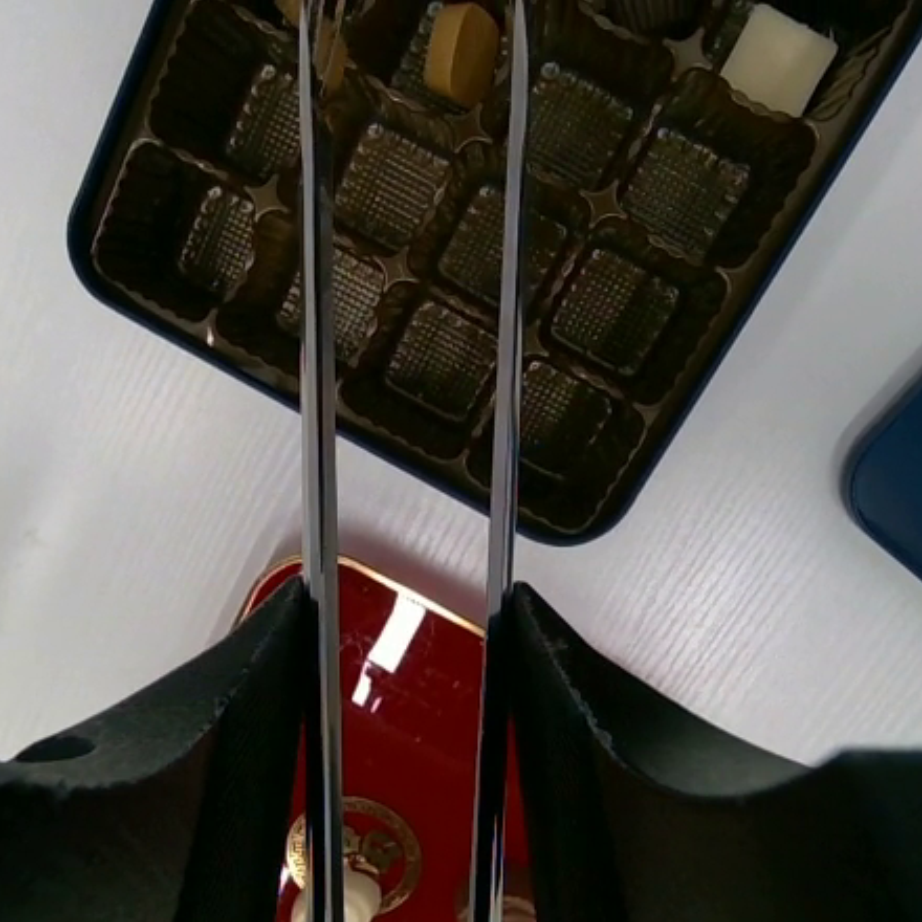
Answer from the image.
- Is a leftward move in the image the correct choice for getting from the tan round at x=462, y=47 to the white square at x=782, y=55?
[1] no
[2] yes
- [1] no
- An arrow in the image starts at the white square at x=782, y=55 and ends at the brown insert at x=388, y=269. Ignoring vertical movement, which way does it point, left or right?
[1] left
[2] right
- [1] left
